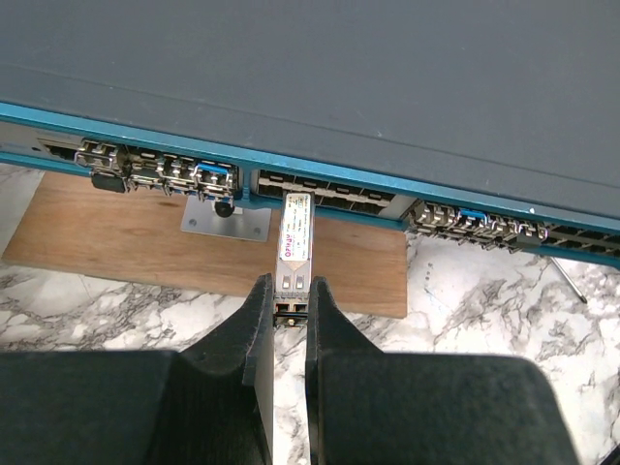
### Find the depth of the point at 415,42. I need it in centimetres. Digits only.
17.8

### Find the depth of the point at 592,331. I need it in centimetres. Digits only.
47.1

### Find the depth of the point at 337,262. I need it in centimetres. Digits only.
44.7

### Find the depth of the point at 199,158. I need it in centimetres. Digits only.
14.5

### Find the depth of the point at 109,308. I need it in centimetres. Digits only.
40.0

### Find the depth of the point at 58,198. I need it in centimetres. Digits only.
43.1

